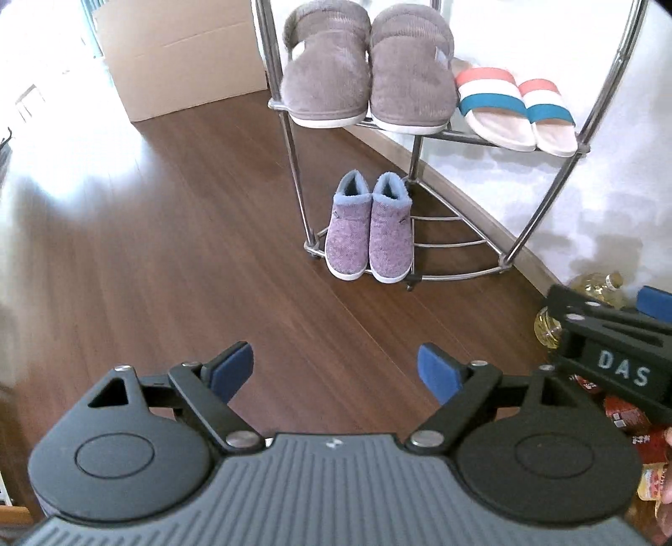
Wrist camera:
distant one of point 106,134, point 480,82 - point 106,134
distant one of point 224,310, point 163,77 - point 163,77
distant one of point 494,330, point 344,139 - point 344,139
point 531,353 range from camera - 68.3 centimeters
true distance point 224,310 to point 344,139 - 71.4 centimeters
point-to-point distance point 494,330–point 106,134 - 201.2 centimeters
